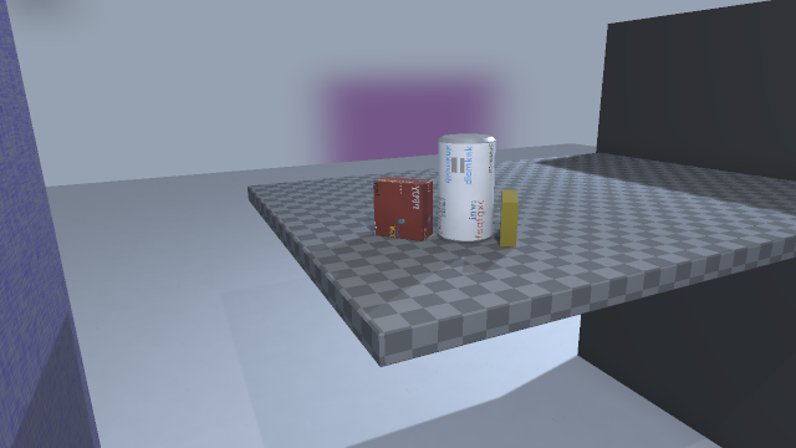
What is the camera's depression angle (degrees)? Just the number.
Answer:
16
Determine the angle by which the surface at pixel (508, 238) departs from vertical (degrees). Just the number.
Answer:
0
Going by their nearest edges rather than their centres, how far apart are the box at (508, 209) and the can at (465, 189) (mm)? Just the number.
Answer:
9
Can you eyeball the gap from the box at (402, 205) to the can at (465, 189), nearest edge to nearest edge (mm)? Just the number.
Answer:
7
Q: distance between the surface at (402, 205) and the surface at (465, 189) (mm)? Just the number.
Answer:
80
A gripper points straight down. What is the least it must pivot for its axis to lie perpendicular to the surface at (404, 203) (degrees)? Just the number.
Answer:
90
